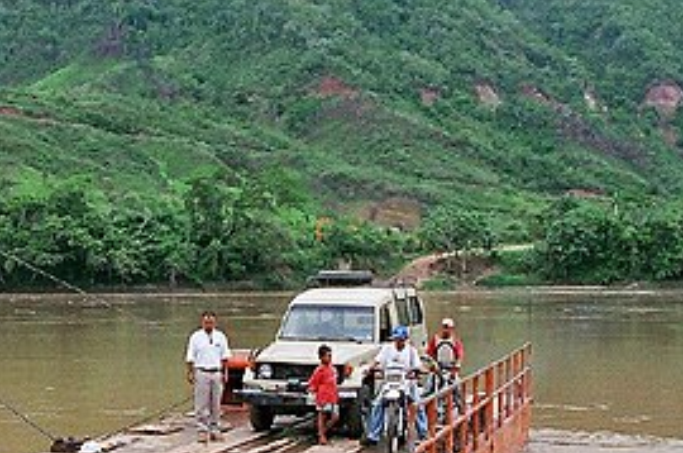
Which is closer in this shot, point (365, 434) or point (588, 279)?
point (365, 434)

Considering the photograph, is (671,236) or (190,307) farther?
(671,236)

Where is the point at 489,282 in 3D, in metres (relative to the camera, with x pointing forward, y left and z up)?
(67.92, -7.75, -2.98)

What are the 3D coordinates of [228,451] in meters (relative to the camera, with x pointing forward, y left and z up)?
(14.07, 1.26, -2.54)

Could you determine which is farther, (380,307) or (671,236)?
(671,236)

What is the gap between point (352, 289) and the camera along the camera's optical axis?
16553 millimetres

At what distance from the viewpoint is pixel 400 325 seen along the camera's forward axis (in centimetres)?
1671

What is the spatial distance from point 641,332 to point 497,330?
15.3ft

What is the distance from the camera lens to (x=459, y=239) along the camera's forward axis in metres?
70.2

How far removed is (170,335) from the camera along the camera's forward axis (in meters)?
41.1

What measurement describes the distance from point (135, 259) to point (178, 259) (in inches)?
88.6

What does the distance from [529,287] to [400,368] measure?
53661mm

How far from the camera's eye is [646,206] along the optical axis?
80.8m

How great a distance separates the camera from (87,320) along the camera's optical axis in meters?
47.6

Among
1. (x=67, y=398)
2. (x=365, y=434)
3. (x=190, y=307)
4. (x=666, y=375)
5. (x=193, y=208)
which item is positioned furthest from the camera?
(x=193, y=208)

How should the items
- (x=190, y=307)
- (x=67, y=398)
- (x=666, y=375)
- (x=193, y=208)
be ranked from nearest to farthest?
(x=67, y=398) < (x=666, y=375) < (x=190, y=307) < (x=193, y=208)

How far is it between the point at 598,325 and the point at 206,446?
32979 millimetres

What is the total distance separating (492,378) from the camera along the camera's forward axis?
615 inches

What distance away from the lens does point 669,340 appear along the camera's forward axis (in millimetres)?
39446

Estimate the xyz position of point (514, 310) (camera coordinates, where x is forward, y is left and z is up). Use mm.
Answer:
(54104, -7229, -3547)

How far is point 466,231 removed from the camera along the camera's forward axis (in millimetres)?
69833

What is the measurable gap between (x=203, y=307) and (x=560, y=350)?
22778mm

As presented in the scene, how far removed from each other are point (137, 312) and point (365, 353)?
38568mm
